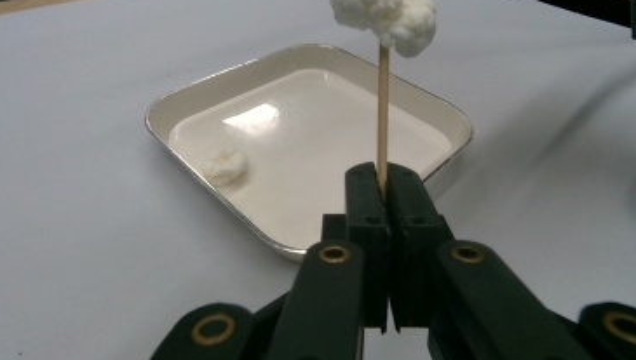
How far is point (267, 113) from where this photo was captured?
248 millimetres

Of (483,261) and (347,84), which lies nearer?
(483,261)

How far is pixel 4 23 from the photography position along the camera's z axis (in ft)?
1.072

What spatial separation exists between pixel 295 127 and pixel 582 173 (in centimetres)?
18.0

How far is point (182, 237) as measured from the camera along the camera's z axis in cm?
17.9

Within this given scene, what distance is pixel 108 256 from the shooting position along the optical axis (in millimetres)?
171

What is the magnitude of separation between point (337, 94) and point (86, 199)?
0.165m

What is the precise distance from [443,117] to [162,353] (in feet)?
0.725

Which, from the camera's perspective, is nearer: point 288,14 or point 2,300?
point 2,300

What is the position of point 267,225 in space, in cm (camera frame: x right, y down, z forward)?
(-2.4, 2.2, 18.4)

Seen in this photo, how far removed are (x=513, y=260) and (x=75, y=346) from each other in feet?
0.611

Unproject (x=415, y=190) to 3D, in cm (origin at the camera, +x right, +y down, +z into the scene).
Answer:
(2.3, 0.2, 8.9)

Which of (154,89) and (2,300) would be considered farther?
(154,89)

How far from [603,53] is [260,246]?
38.1 centimetres

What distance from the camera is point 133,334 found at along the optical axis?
0.147m

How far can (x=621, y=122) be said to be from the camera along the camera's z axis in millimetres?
264

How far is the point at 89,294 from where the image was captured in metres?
0.158

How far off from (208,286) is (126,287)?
33mm

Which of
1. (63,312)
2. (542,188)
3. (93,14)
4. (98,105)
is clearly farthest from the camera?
(93,14)

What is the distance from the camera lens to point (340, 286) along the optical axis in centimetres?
6.2

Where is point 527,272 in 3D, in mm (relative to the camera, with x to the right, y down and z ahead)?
(98, 43, 172)

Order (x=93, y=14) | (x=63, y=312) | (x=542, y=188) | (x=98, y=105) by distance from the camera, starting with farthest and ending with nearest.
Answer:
1. (x=93, y=14)
2. (x=98, y=105)
3. (x=542, y=188)
4. (x=63, y=312)

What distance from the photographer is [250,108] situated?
0.251m
